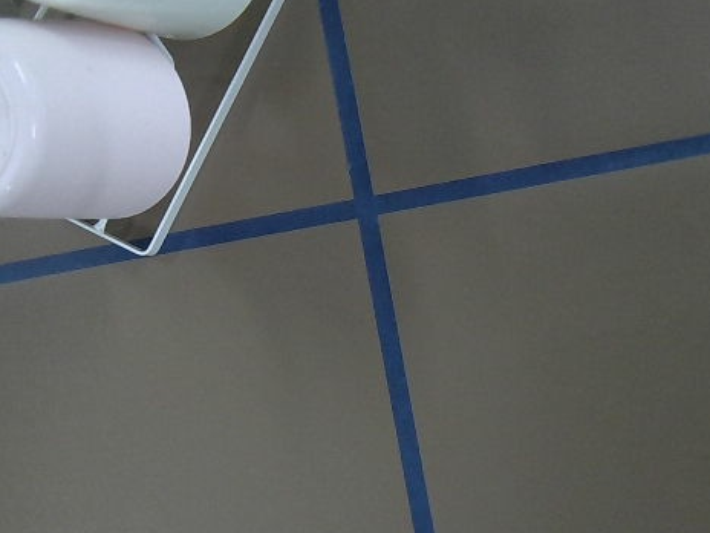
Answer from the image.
Query: What distance separates the point at x=441, y=457 from the point at x=167, y=22 in inches? Just the number.
Result: 9.3
Query: What distance separates the point at x=557, y=412 from the point at x=380, y=107 in inches? Just the number.
Result: 6.9
Query: What distance separates the point at x=253, y=435 from the point at x=107, y=513 in inches? Just the number.
Result: 3.4
